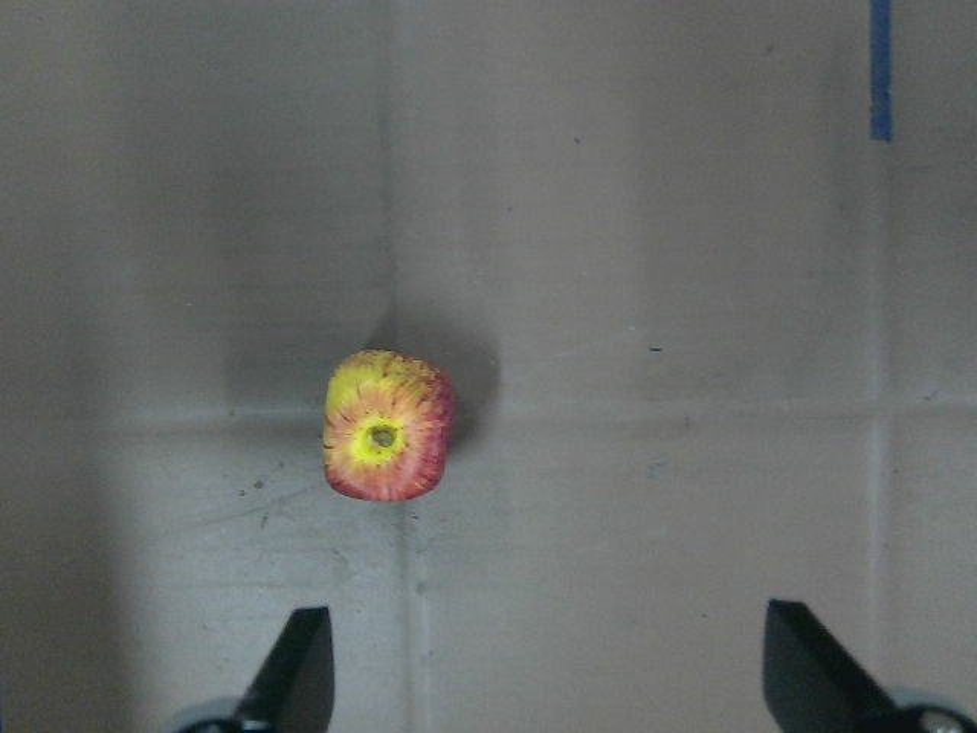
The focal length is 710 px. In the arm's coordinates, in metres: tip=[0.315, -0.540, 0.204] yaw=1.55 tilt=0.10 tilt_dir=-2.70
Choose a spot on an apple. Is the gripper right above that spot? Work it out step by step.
Apple: pixel (388, 400)
Going straight down, the gripper lands at: (535, 477)
Offset right in the picture ≈ -0.063 m
Offset up in the picture ≈ 0.044 m
Picture right, in the arm's axes = (cos(yaw), sin(yaw)) = (cos(1.55), sin(1.55)) = (0.021, 1.000)
Picture up, in the arm's axes = (-sin(yaw), cos(yaw)) = (-1.000, 0.021)
Move = offset right · picture right + offset up · picture up = -0.063 · (0.021, 1.000) + 0.044 · (-1.000, 0.021) = (-0.045, -0.062) m
Target = tip + move = (0.315, -0.540) + (-0.045, -0.062) = (0.270, -0.602) m
Distance to move = √((-0.045)² + (-0.062)²) = 0.077 m
Lined up (within 0.02 m)? 0.077 ≥ 0.02, so no
